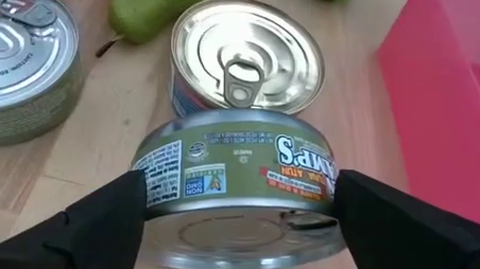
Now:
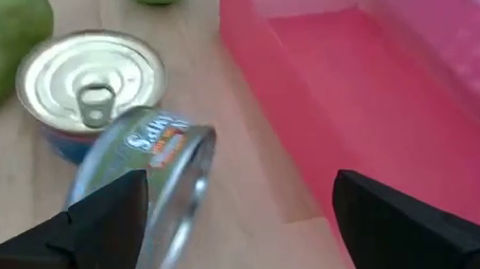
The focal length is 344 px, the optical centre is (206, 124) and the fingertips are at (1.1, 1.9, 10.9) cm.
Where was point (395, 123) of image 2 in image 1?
out of view
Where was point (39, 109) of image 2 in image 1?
[184, 65]
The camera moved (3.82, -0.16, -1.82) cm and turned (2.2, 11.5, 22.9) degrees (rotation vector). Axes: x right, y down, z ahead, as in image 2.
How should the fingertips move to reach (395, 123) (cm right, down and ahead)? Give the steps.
Match in image 1: out of view, so can't triangulate
Depth ~ 26.6 cm
Right of the camera = (x - centre x) * depth / focal length = (395 - 206) * 26.6 / 344 = 14.6 cm
Down from the camera = (y - centre y) * depth / focal length = (123 - 124) * 26.6 / 344 = -0.1 cm
Offset = (right, down, depth) - fingertips = (14.6, -0.1, 26.6) - (1.1, 1.9, 10.9) = (13.5, -2.0, 15.7) cm
Between the fingers? no
